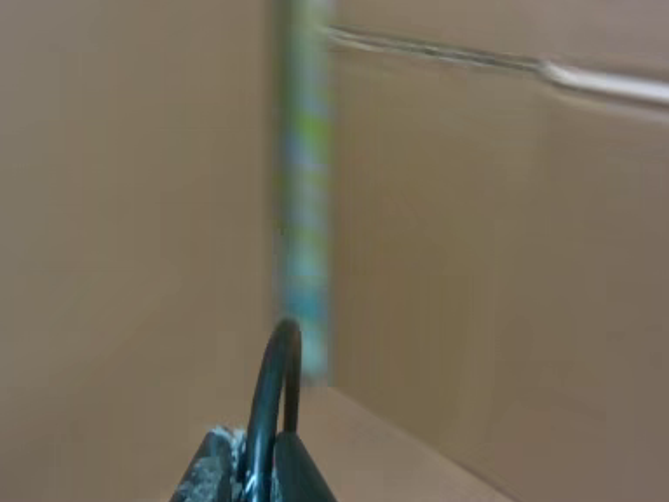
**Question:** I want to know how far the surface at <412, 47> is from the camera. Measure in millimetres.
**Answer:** About 474 mm

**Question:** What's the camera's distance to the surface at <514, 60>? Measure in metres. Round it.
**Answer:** About 0.43 m

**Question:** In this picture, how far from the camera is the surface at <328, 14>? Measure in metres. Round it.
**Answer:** About 0.51 m

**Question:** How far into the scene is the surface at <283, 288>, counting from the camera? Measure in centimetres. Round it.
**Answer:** About 67 cm

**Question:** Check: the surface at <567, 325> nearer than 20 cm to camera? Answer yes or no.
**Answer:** No

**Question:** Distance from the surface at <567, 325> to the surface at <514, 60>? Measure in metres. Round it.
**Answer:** About 0.22 m

